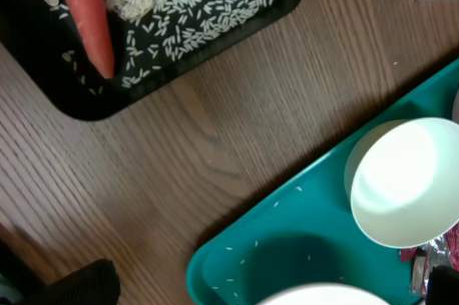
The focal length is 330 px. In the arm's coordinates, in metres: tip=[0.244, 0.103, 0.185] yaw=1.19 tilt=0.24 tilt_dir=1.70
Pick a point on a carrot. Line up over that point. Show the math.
Carrot: pixel (84, 12)
Going straight down, the gripper lands at: (225, 126)
Error right in the picture: about -0.088 m
Error up in the picture: about 0.085 m
Picture right, in the arm's axes = (cos(yaw), sin(yaw)) = (cos(1.19), sin(1.19)) = (0.372, 0.928)
Picture up, in the arm's axes = (-sin(yaw), cos(yaw)) = (-0.928, 0.372)
Move = error right * picture right + error up * picture up = -0.088 * (0.372, 0.928) + 0.085 * (-0.928, 0.372) = (-0.112, -0.050) m
Goal = tip + move = (0.244, 0.103) + (-0.112, -0.050) = (0.132, 0.053) m
Distance to move = sqrt((-0.112)^2 + (-0.050)^2) = 0.123 m
Lined up to begin with (within 0.02 m)? 0.123 >= 0.02, so no
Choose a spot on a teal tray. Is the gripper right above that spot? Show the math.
Teal tray: pixel (296, 243)
Going straight down, the gripper lands at: (225, 126)
Error right in the picture: about 0.063 m
Error up in the picture: about -0.120 m
Picture right, in the arm's axes = (cos(yaw), sin(yaw)) = (cos(1.19), sin(1.19)) = (0.372, 0.928)
Picture up, in the arm's axes = (-sin(yaw), cos(yaw)) = (-0.928, 0.372)
Move = error right * picture right + error up * picture up = 0.063 * (0.372, 0.928) + (-0.120) * (-0.928, 0.372) = (0.135, 0.014) m
Goal = tip + move = (0.244, 0.103) + (0.135, 0.014) = (0.379, 0.117) m
Distance to move = sqrt(0.135^2 + 0.014^2) = 0.136 m
Lined up (within 0.02 m)? 0.136 >= 0.02, so no
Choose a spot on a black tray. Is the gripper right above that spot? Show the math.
Black tray: pixel (37, 36)
Going straight down, the gripper lands at: (225, 126)
Error right in the picture: about -0.126 m
Error up in the picture: about 0.071 m
Picture right, in the arm's axes = (cos(yaw), sin(yaw)) = (cos(1.19), sin(1.19)) = (0.372, 0.928)
Picture up, in the arm's axes = (-sin(yaw), cos(yaw)) = (-0.928, 0.372)
Move = error right * picture right + error up * picture up = -0.126 * (0.372, 0.928) + 0.071 * (-0.928, 0.372) = (-0.113, -0.091) m
Goal = tip + move = (0.244, 0.103) + (-0.113, -0.091) = (0.131, 0.012) m
Distance to move = sqrt((-0.113)^2 + (-0.091)^2) = 0.145 m
Lined up (within 0.02 m)? 0.145 >= 0.02, so no
